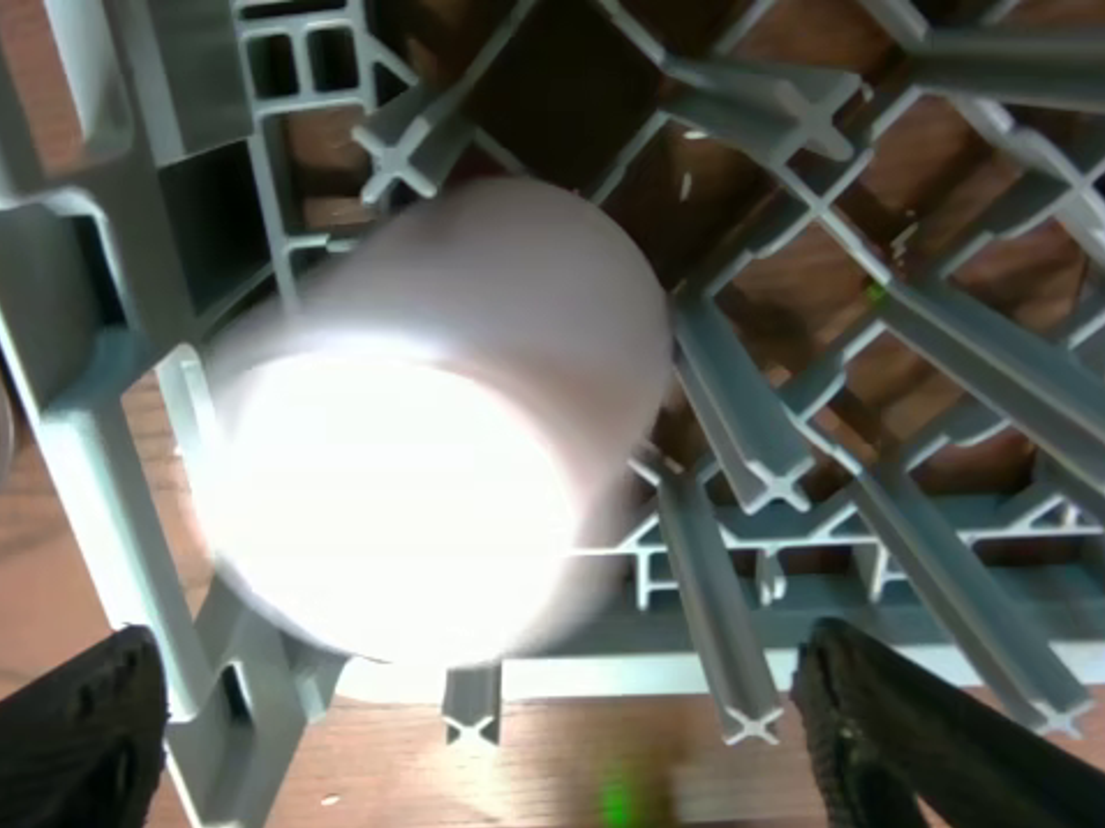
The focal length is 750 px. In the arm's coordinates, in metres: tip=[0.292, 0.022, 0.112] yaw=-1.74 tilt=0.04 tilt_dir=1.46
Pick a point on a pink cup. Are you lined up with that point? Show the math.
Pink cup: pixel (426, 440)
Where the gripper would land: (472, 587)
Gap right in the picture ≈ -0.007 m
Gap up in the picture ≈ 0.023 m
Picture right, in the arm's axes = (cos(yaw), sin(yaw)) = (cos(-1.74), sin(-1.74)) = (-0.168, -0.986)
Picture up, in the arm's axes = (-sin(yaw), cos(yaw)) = (0.986, -0.168)
Move = gap right × picture right + gap up × picture up = -0.007 × (-0.168, -0.986) + 0.023 × (0.986, -0.168) = (0.024, 0.003) m
Target = tip + move = (0.292, 0.022) + (0.024, 0.003) = (0.316, 0.025) m
Distance to move = √(0.024² + 0.003²) = 0.024 m
Lined up (within 0.02 m)? 0.024 ≥ 0.02, so no
